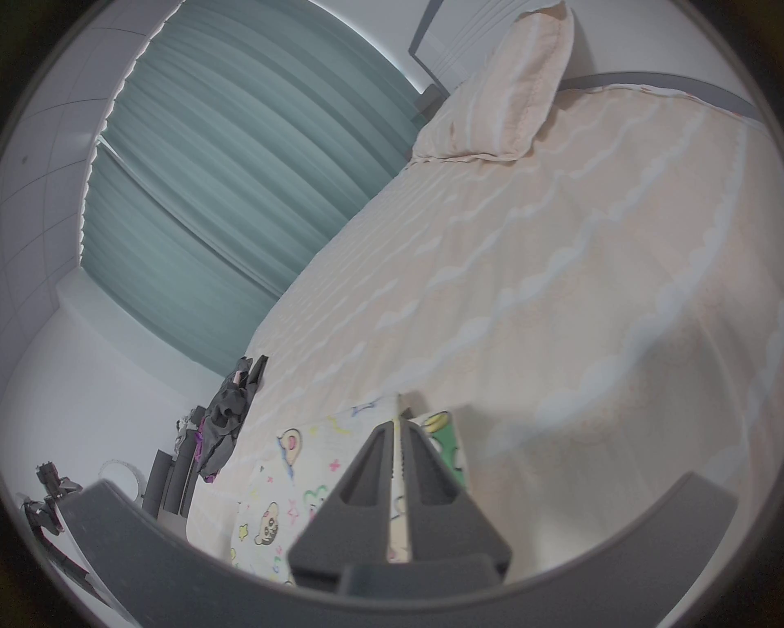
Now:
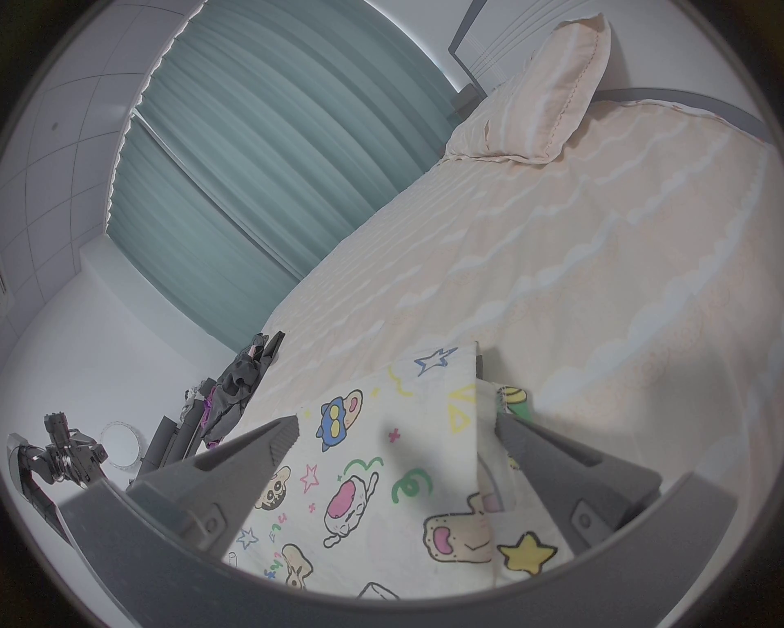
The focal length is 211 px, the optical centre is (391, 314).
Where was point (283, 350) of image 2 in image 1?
[268, 375]
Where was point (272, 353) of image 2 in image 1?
[257, 378]
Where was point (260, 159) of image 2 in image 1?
[227, 178]
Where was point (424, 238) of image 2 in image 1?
[398, 249]
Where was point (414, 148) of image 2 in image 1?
[381, 153]
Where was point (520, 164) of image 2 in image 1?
[489, 162]
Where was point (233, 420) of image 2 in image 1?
[226, 453]
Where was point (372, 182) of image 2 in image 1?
[342, 191]
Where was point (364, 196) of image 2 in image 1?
[335, 206]
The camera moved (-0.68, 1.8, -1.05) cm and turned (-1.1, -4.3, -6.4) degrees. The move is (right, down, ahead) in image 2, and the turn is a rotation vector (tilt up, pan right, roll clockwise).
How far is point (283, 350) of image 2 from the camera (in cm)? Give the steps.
Same point in image 1: (268, 375)
Lens distortion: too large to triangulate
Depth ~ 52.8 cm
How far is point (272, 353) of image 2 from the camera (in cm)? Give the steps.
Same point in image 1: (257, 378)
Lens distortion: too large to triangulate
Depth ~ 54.3 cm
